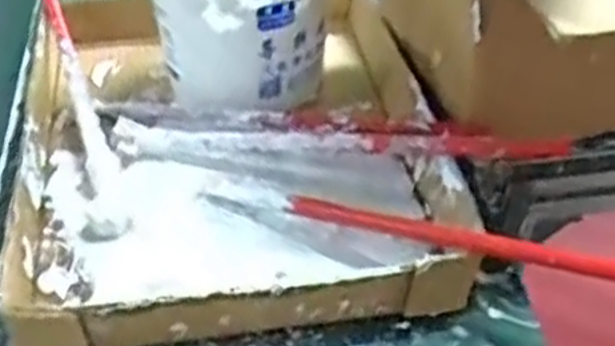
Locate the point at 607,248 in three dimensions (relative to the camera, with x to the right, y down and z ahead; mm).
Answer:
(327, 82, 974)

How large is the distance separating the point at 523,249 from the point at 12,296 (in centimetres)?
23.9

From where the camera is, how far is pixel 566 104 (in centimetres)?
56.0

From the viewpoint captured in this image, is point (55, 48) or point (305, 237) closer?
point (305, 237)

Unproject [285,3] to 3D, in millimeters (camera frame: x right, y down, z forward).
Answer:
(-13, -101, 535)

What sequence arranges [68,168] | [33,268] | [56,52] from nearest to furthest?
[33,268] < [68,168] < [56,52]

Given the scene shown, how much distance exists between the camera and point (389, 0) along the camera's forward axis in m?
0.610

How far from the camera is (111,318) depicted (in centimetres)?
40.9

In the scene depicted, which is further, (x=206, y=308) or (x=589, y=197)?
(x=589, y=197)

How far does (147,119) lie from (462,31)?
0.678 feet

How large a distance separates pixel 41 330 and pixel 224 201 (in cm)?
13.7

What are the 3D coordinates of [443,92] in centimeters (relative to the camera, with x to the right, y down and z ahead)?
(8.6, -5.1, 56.6)

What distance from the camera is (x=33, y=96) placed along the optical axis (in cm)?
59.1

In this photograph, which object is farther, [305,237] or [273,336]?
[305,237]

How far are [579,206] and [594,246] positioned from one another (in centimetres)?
43.8

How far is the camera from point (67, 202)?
517mm

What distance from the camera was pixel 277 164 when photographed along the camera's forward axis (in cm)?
52.8

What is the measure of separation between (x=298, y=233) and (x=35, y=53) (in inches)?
9.61

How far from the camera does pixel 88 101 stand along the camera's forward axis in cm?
56.5

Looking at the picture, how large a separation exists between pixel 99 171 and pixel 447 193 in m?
0.211

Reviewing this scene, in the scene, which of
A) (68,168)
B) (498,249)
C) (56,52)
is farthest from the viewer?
(56,52)

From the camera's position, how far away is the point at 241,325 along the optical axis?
42.7cm

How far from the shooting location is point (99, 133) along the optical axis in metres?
0.545
